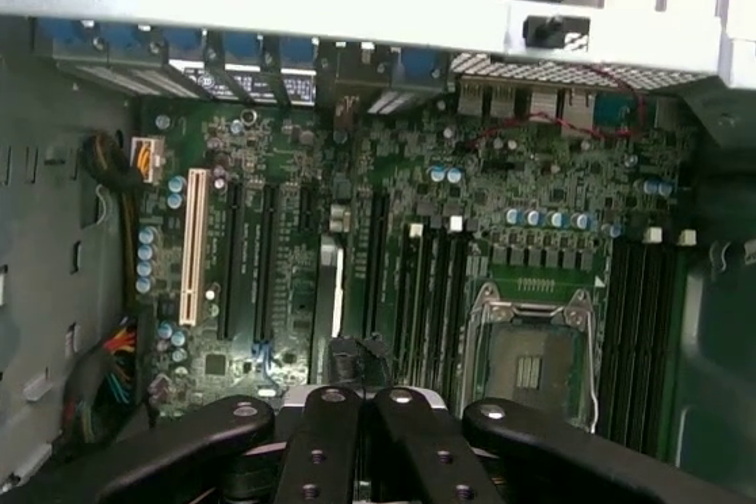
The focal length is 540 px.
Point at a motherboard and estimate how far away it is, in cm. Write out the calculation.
Position in the image: (446, 231)
Opposite edges: (140, 245), (611, 259)
Span in pixels = sqrt((611 - 140)^2 + (259 - 245)^2) = 471 px
Actual span: about 27.2 cm
Depth = focal length * actual span / span in pixels = 540 * 27.2 / 471 = 31.2 cm
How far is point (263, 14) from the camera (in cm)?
15.2
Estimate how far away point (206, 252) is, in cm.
30.3
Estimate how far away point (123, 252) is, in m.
0.301
